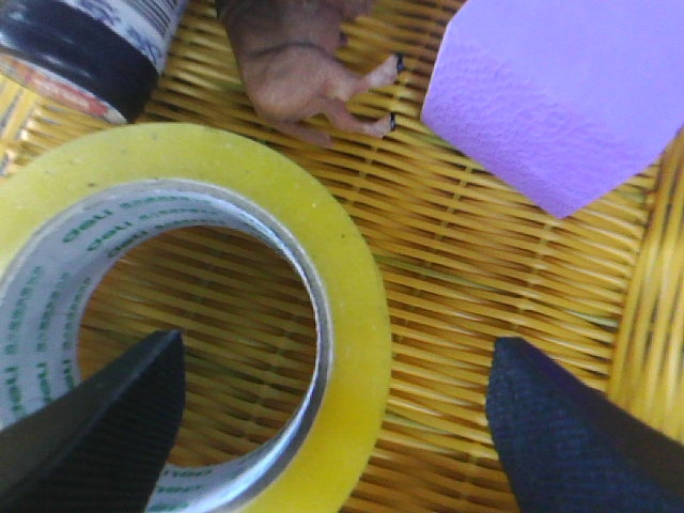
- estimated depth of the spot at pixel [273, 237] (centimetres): 13.5
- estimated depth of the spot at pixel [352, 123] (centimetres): 18.4
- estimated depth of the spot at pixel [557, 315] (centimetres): 18.0
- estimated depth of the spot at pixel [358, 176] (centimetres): 18.7
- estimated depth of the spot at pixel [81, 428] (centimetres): 7.4
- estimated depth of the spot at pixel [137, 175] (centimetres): 13.4
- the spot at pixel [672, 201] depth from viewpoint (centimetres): 18.2
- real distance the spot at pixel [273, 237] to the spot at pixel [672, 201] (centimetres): 14.0
